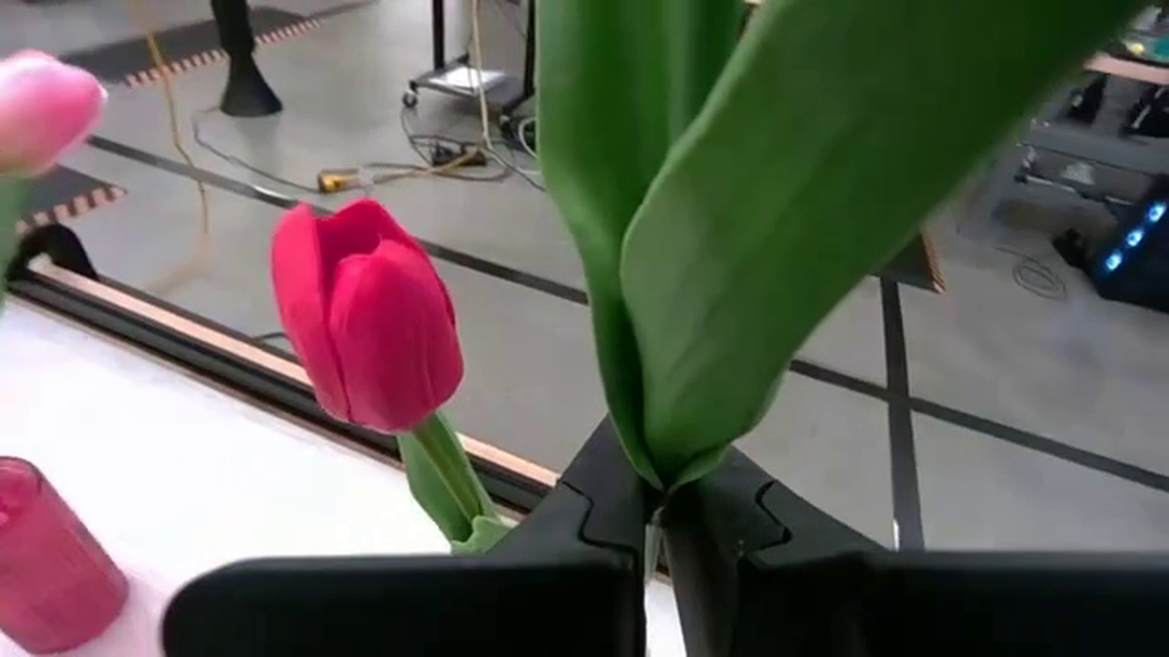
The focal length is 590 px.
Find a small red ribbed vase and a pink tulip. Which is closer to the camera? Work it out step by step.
Small red ribbed vase: pixel (63, 581), depth ≈ 30.4 cm
Pink tulip: pixel (50, 93), depth ≈ 18.7 cm
Comparison: 18.7 < 30.4
Closer: pink tulip
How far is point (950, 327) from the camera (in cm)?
221.6
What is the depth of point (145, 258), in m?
1.957
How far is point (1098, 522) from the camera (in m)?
1.600
